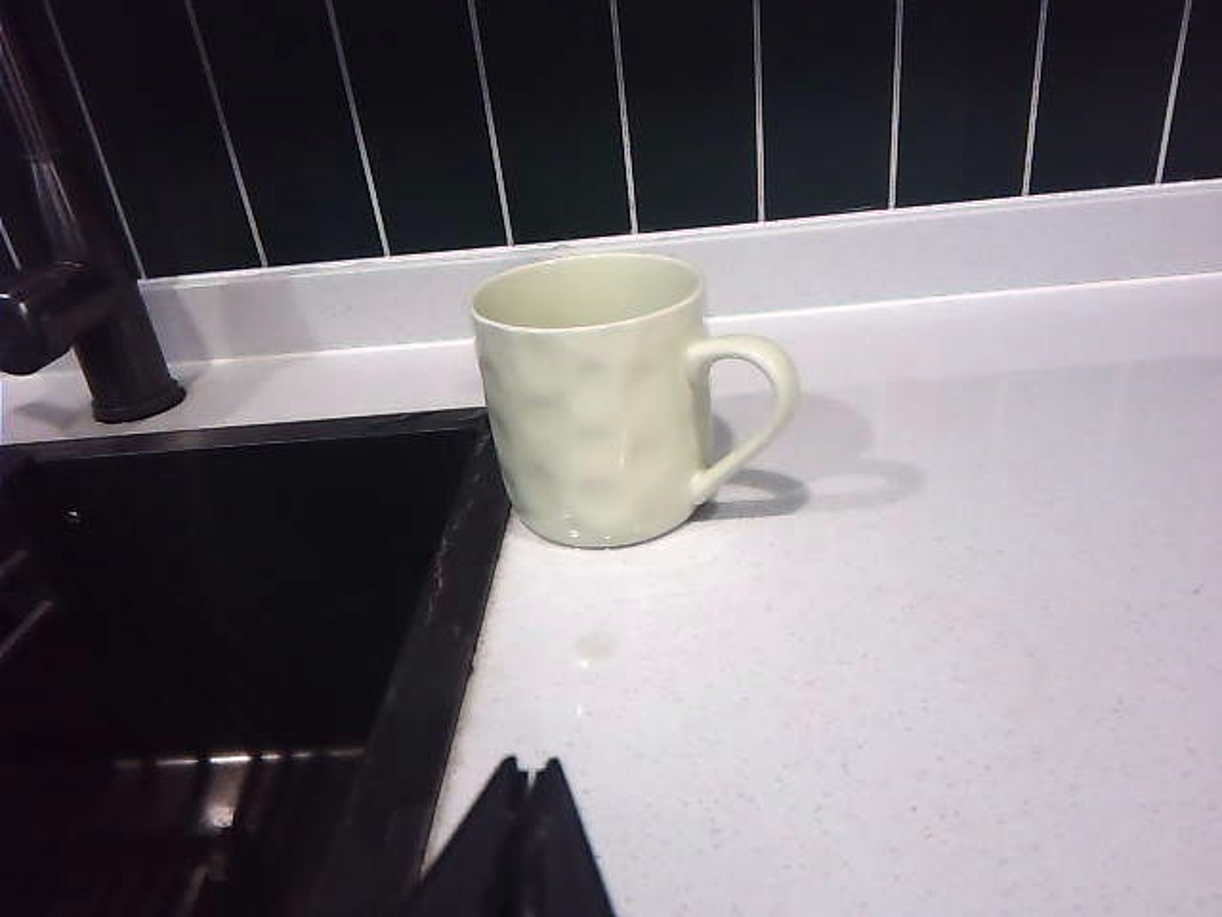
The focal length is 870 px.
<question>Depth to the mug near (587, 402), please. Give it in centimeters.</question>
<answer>29.7</answer>
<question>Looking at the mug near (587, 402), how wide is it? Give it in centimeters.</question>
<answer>11.3</answer>
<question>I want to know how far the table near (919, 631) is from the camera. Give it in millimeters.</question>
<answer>275</answer>
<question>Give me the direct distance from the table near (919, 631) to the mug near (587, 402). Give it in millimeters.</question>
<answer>131</answer>
